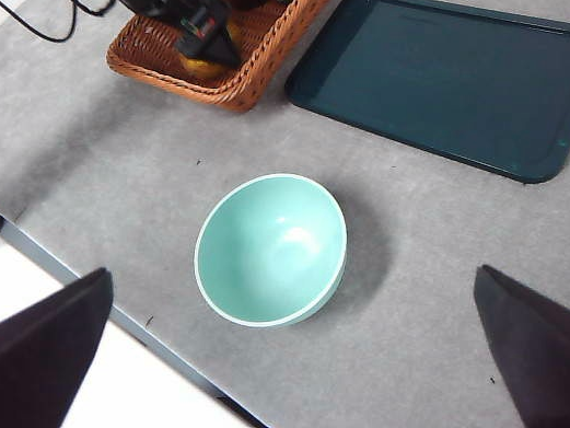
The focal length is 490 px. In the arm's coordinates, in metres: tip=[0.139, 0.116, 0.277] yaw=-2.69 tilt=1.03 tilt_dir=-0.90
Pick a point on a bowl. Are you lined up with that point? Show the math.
Bowl: at (270, 242)
Where the gripper would land if it went straight down: (428, 427)
Error right in the picture ≈ -0.108 m
Error up in the picture ≈ 0.141 m
Picture right, in the arm's axes = (cos(yaw), sin(yaw)) = (cos(-2.69), sin(-2.69)) = (-0.900, -0.436)
Picture up, in the arm's axes = (-sin(yaw), cos(yaw)) = (0.436, -0.900)
Move = error right × picture right + error up × picture up = -0.108 × (-0.900, -0.436) + 0.141 × (0.436, -0.900) = (0.159, -0.080) m
Target = tip + move = (0.139, 0.116) + (0.159, -0.080) = (0.298, 0.036) m
Length of the move = √(0.159² + (-0.080)²) = 0.178 m
Lined up (within 0.02 m)? 0.178 ≥ 0.02, so no
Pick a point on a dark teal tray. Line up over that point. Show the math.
Dark teal tray: at (487, 89)
Where the gripper would land if it went straight down: (428, 427)
Error right in the picture ≈ 0.092 m
Error up in the picture ≈ 0.259 m
Picture right, in the arm's axes = (cos(yaw), sin(yaw)) = (cos(-2.69), sin(-2.69)) = (-0.900, -0.436)
Picture up, in the arm's axes = (-sin(yaw), cos(yaw)) = (0.436, -0.900)
Move = error right × picture right + error up × picture up = 0.092 × (-0.900, -0.436) + 0.259 × (0.436, -0.900) = (0.030, -0.273) m
Target = tip + move = (0.139, 0.116) + (0.030, -0.273) = (0.169, -0.157) m
Length of the move = √(0.030² + (-0.273)²) = 0.275 m
Lined up before the move (within 0.02 m)? 0.275 ≥ 0.02, so no
